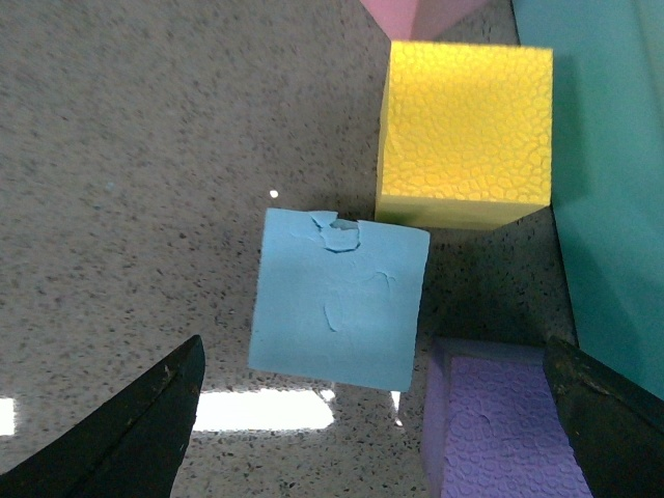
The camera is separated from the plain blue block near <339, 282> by 140 mm.
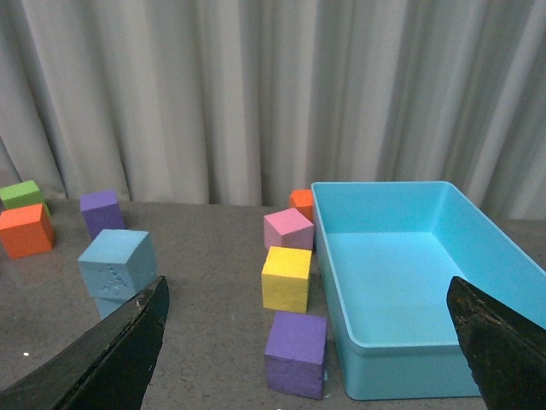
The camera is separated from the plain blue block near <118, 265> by 370 mm.
